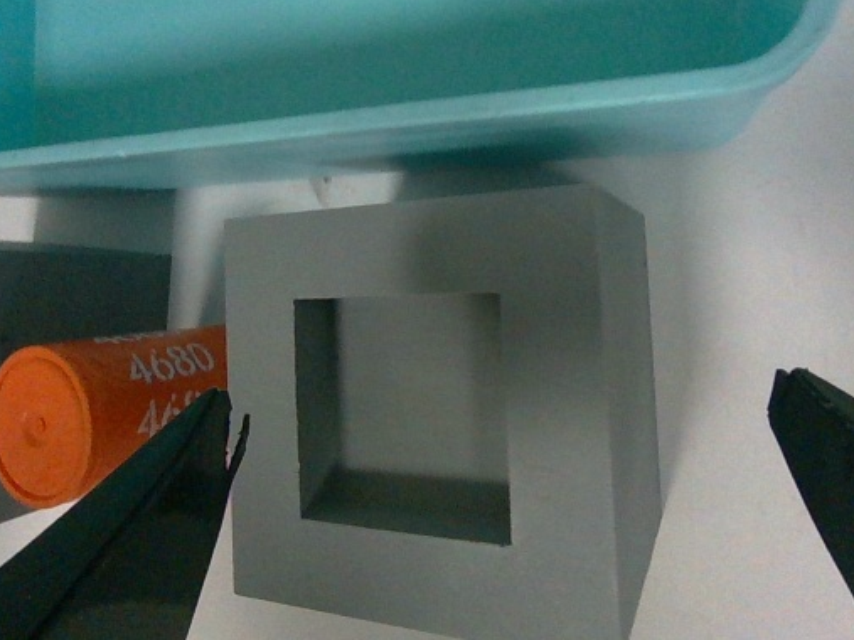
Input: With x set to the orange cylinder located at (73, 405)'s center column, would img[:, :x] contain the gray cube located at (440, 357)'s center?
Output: no
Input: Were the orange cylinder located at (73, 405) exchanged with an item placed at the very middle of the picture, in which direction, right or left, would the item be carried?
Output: left
